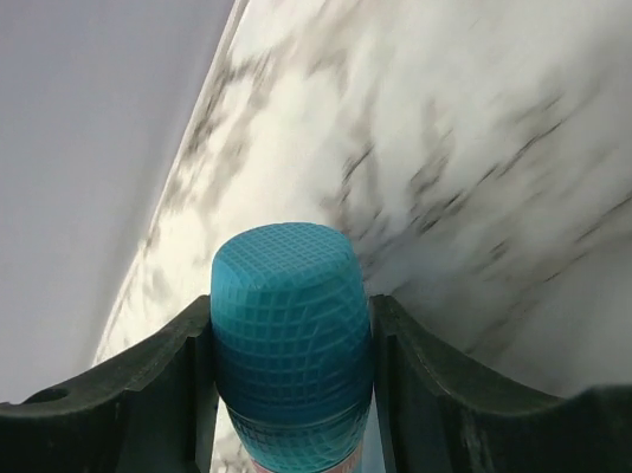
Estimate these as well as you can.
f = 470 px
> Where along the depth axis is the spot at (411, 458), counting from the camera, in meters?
Somewhere near 0.081 meters.
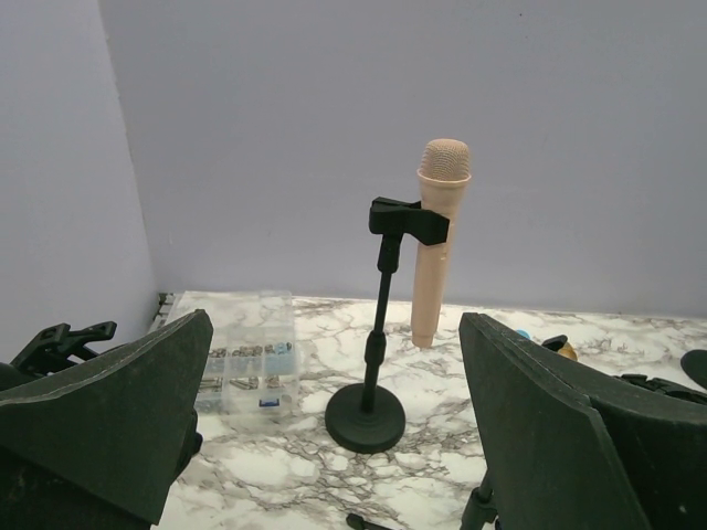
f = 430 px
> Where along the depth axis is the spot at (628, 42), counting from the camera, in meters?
Somewhere near 0.613 meters.
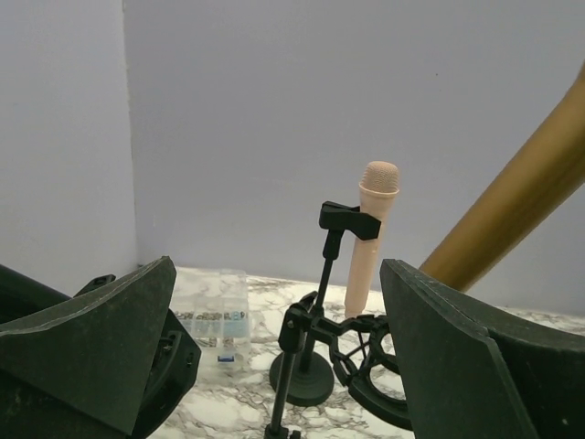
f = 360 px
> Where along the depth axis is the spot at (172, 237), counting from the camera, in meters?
Somewhere near 0.813 meters.
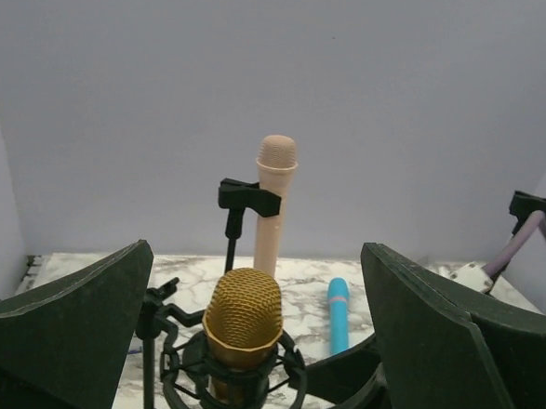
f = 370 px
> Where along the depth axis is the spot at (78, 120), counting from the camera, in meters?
Somewhere near 0.654 meters.
